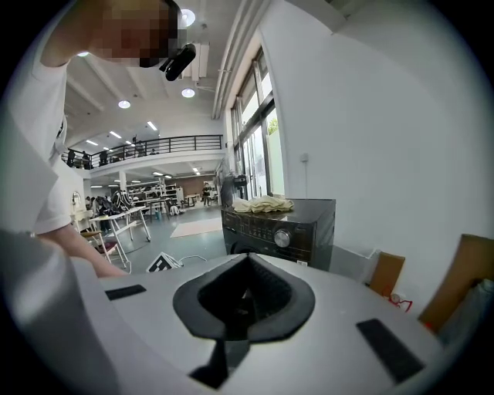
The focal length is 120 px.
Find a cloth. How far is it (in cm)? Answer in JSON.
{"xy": [262, 204], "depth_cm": 55.5}
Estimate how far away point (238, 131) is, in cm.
390.6
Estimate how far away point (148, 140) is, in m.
4.078
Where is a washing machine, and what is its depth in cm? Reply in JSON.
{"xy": [282, 224], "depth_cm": 40.7}
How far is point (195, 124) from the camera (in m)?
4.671
